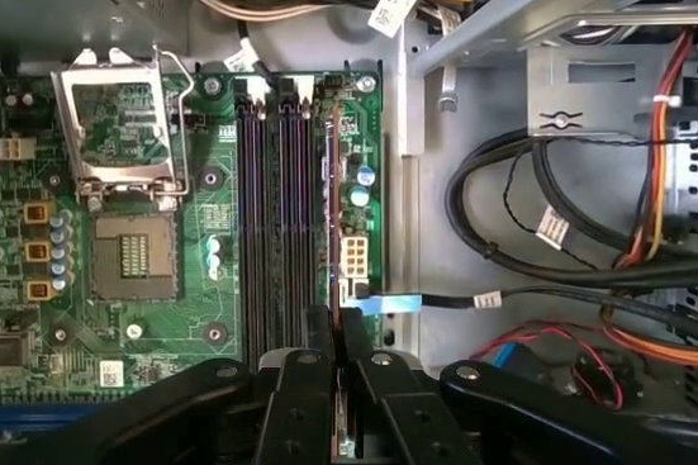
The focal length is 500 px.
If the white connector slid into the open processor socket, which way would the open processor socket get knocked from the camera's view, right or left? Left
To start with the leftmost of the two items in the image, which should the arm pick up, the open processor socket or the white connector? The open processor socket
